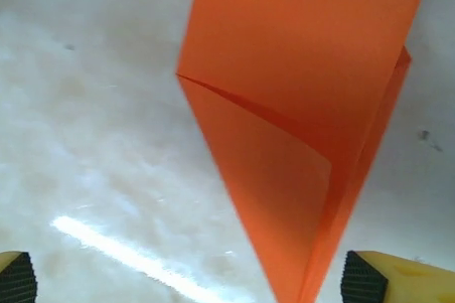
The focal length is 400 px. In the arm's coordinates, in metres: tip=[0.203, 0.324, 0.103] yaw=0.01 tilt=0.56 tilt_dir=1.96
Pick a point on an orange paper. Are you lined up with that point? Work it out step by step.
Orange paper: pixel (260, 36)
Spot straight below the gripper: (234, 207)
Offset right in the image: about 0.014 m
Offset up in the image: about 0.079 m
Image right, in the arm's axes = (cos(yaw), sin(yaw)) = (cos(0.01), sin(0.01)) = (1.000, 0.010)
Image up, in the arm's axes = (-sin(yaw), cos(yaw)) = (-0.010, 1.000)
Move = offset right * image right + offset up * image up = 0.014 * (1.000, 0.010) + 0.079 * (-0.010, 1.000) = (0.013, 0.079) m
Target = tip + move = (0.203, 0.324) + (0.013, 0.079) = (0.216, 0.403) m
Length of the move = sqrt(0.013^2 + 0.079^2) = 0.080 m
Lined up (within 0.02 m)? 0.080 >= 0.02, so no
